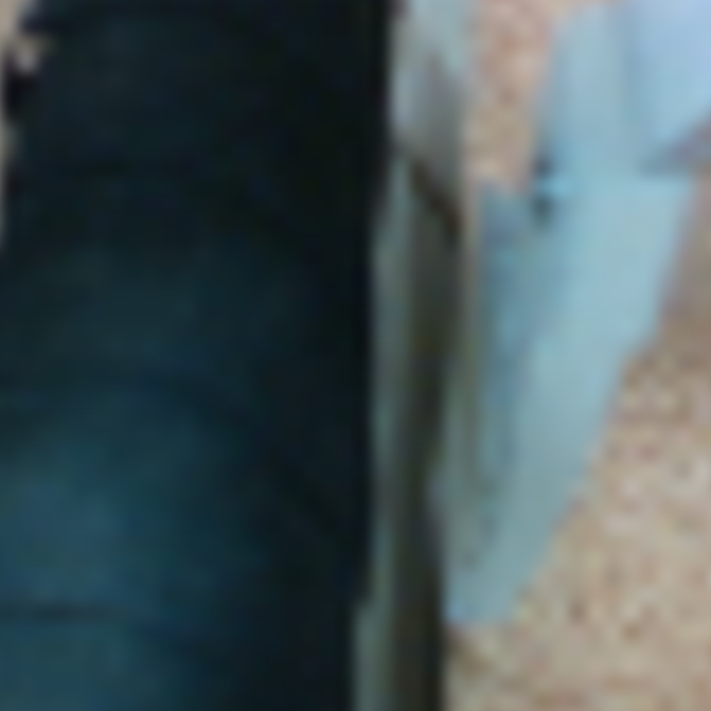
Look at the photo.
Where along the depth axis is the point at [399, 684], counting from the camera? Approx. 0.294 m
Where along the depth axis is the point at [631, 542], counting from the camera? Approx. 0.287 m
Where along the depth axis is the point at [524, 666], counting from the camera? Approx. 0.283 m
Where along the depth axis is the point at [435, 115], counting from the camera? Approx. 0.343 m
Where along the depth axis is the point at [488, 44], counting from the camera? Approx. 0.348 m
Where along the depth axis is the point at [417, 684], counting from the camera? Approx. 0.297 m
